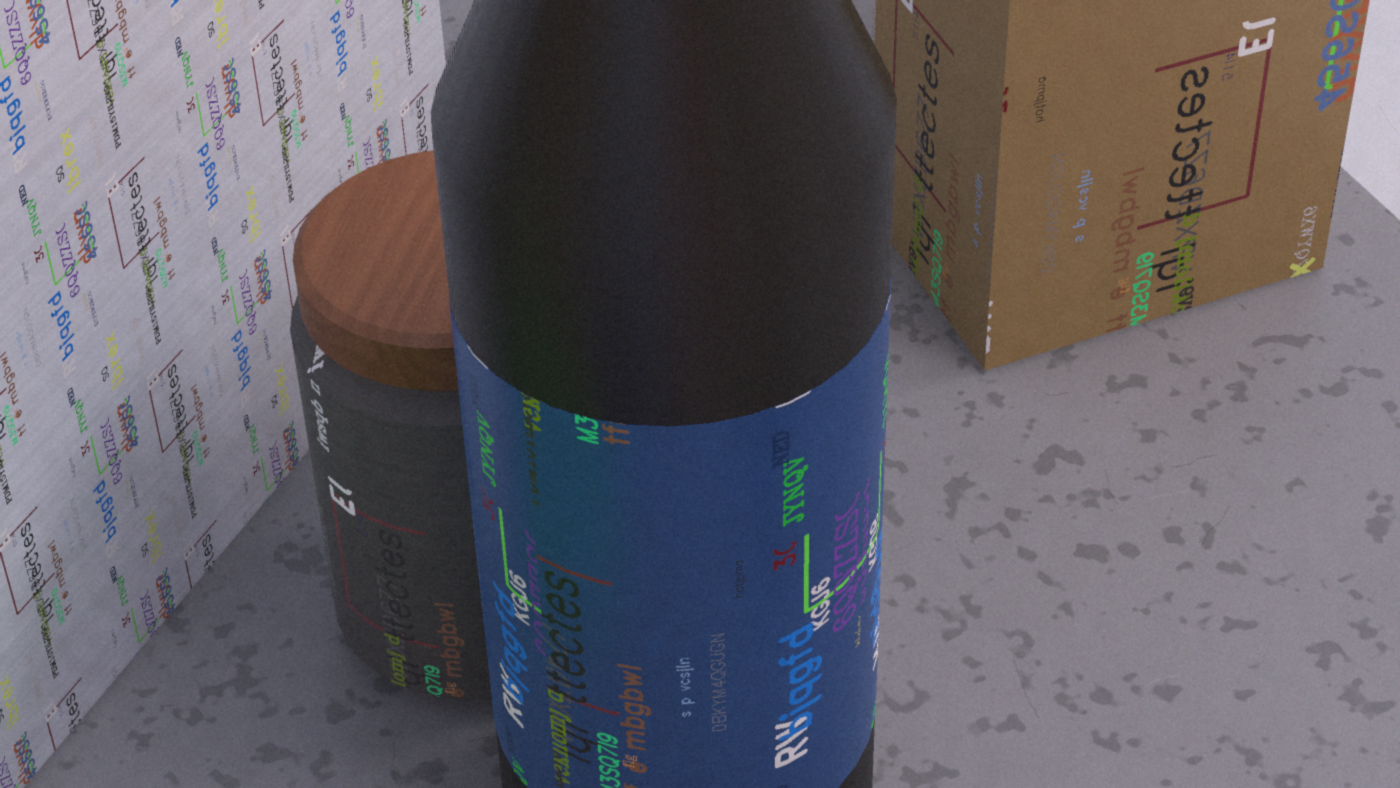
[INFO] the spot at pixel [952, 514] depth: 64.2 centimeters.
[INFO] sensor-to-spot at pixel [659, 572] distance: 47.2 centimeters.
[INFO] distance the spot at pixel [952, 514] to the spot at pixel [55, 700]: 20.6 centimeters.
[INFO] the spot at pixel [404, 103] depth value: 65.4 centimeters.
